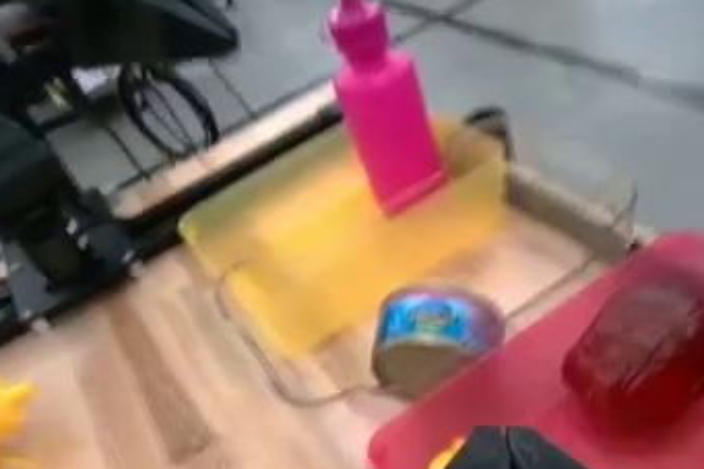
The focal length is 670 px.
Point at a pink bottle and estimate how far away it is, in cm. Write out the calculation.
Location: (378, 87)
Endpoints: (341, 108), (420, 86)
Size in pixels = √((420 − 341)² + (108 − 86)²) = 82 px
Physical size ≈ 7.0 cm
Depth = focal length × physical size ÷ size in pixels = 670 × 7.0 ÷ 82 = 57.2 cm
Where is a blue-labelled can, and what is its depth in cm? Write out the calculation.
Location: (442, 323)
Endpoints: (372, 367), (481, 296)
Size in pixels = √((481 − 372)² + (367 − 296)²) = 130 px
Physical size ≈ 8.3 cm
Depth = focal length × physical size ÷ size in pixels = 670 × 8.3 ÷ 130 = 42.8 cm
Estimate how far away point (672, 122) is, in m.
2.20
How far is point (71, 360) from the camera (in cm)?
61.9
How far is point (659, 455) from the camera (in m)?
0.40
